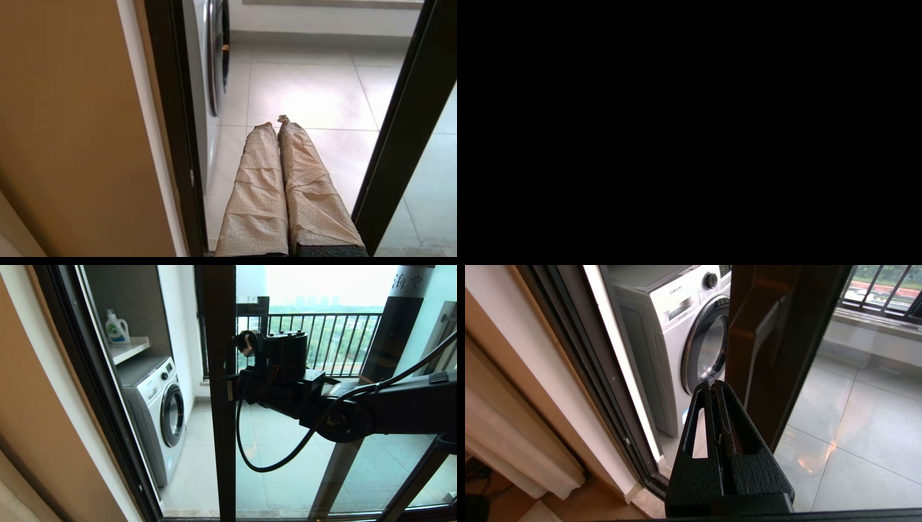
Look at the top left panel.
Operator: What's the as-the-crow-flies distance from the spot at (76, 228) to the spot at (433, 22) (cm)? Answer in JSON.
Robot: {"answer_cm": 71.7}
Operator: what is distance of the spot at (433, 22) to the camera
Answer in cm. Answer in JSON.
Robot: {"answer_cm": 50.3}
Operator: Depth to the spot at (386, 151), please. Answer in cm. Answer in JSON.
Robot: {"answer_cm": 66.5}
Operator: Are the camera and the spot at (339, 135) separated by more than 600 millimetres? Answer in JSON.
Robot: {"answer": true}
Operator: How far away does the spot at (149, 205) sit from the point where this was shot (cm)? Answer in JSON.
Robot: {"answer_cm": 62.8}
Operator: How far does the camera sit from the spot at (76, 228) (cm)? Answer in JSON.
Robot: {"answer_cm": 69.3}
